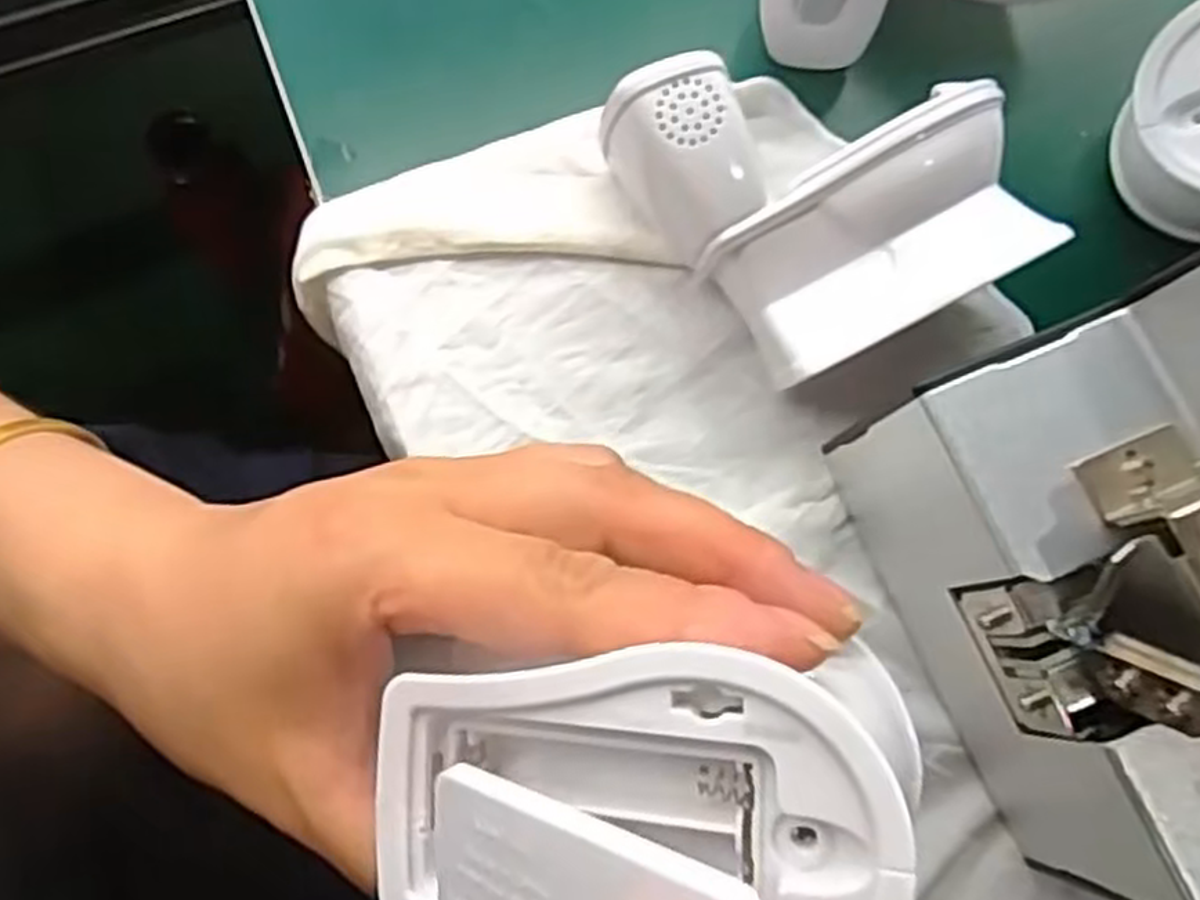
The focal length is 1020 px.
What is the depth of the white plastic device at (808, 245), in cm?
29.9
